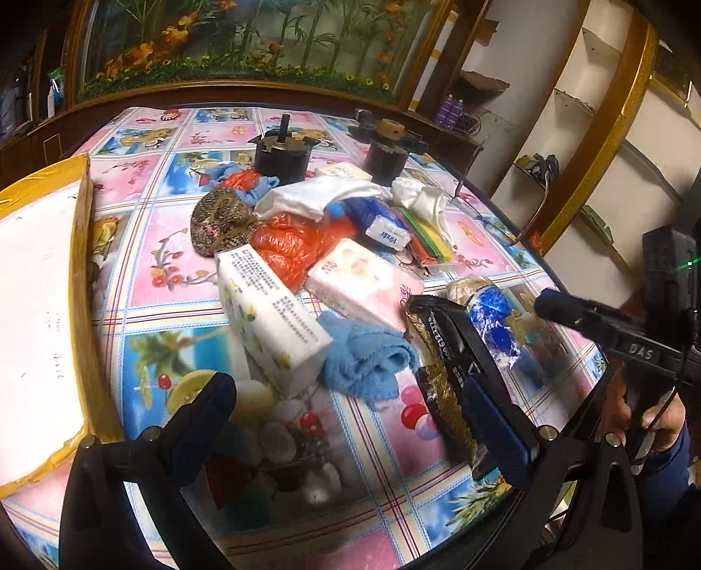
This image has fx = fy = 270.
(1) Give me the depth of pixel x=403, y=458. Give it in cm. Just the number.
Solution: 13.8
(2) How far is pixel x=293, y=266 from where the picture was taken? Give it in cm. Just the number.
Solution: 16.5
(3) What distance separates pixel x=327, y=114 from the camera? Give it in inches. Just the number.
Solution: 23.4
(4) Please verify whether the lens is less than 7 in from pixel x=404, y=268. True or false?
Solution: False
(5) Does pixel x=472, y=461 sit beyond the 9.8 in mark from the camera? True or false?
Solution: False
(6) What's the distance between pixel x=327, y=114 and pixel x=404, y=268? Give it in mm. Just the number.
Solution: 575
